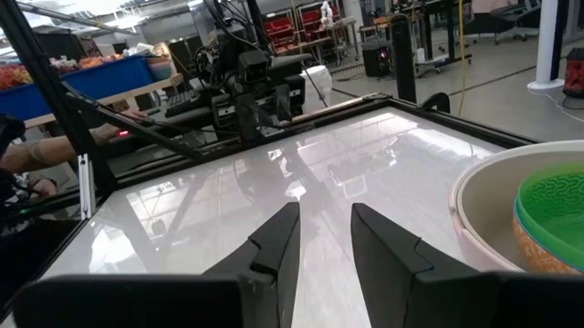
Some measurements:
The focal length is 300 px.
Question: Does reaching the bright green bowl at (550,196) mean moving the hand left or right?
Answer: right

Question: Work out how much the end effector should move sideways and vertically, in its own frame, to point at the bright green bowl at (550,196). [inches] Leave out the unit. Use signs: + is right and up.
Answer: (8.0, -2.1)

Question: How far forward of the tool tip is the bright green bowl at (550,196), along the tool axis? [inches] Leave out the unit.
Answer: 4.8

